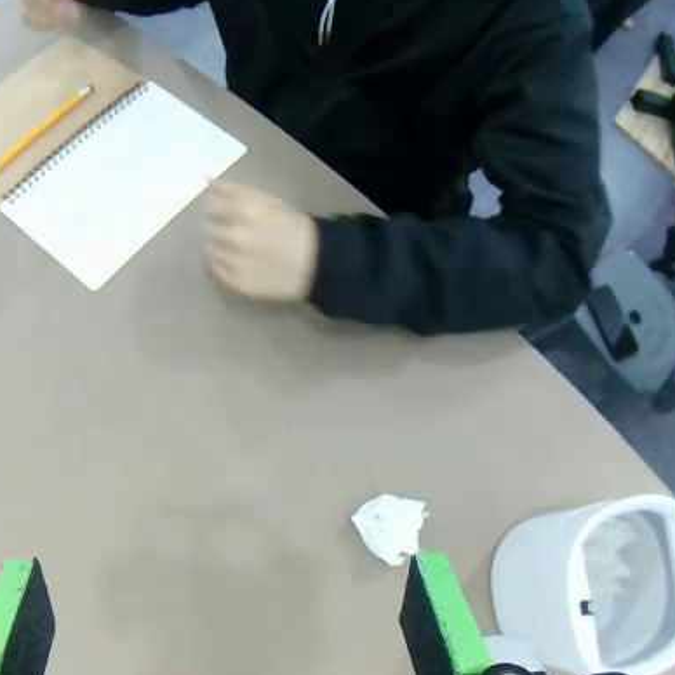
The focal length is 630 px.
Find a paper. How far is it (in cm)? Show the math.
Location: (388, 521)
Edges: (380, 557), (392, 496)
Size in pixels = √((392 - 380)² + (557 - 496)²) = 62 px
Real size ≈ 5.2 cm
Depth = focal length · real size / size in pixels = 630 · 5.2 / 62 = 52.8 cm
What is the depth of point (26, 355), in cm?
52.4
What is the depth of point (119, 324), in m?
0.537
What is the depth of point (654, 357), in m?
1.124
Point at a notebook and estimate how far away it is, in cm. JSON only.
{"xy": [129, 159], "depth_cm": 57.1}
